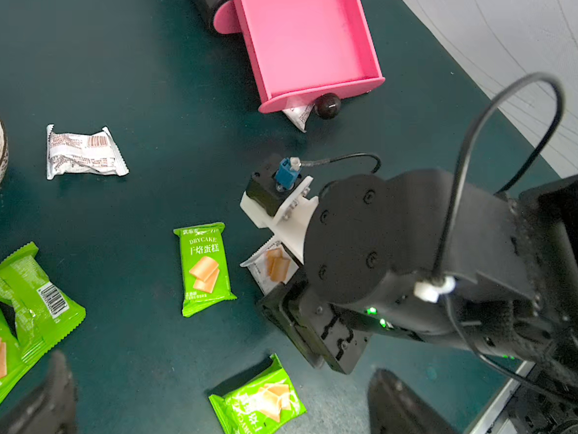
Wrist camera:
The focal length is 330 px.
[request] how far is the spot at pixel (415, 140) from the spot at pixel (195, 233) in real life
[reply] 13.8 inches
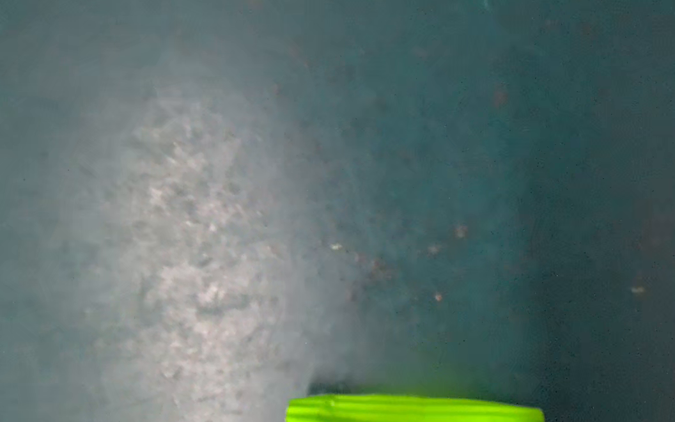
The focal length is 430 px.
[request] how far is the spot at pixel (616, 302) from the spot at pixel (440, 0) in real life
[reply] 3.4 inches
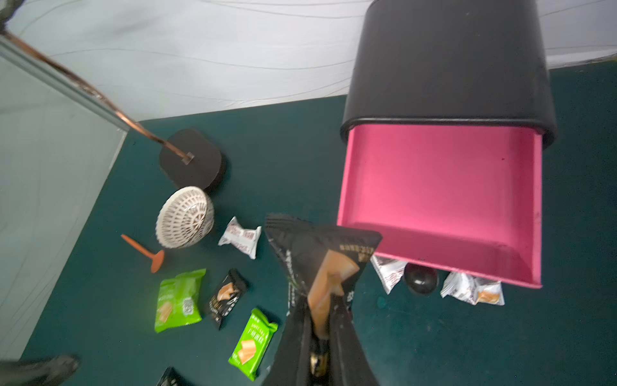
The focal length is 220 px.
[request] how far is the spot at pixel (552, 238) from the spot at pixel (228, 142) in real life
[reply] 24.6 inches
